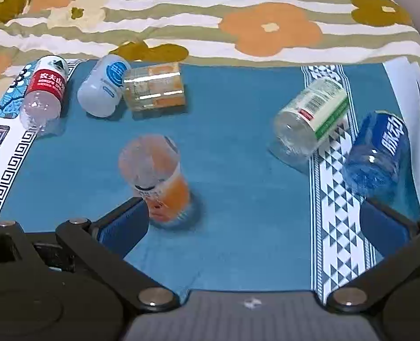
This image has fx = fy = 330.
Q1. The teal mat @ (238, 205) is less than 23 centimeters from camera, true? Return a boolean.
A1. False

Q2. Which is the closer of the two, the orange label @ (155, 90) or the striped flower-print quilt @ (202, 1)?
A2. The orange label.

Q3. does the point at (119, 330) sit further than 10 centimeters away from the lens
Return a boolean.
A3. False

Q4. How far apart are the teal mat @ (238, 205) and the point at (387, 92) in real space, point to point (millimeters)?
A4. 284 millimeters.

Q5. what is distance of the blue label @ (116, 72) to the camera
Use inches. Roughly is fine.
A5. 17 inches.

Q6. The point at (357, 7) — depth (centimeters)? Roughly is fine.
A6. 87 centimeters.

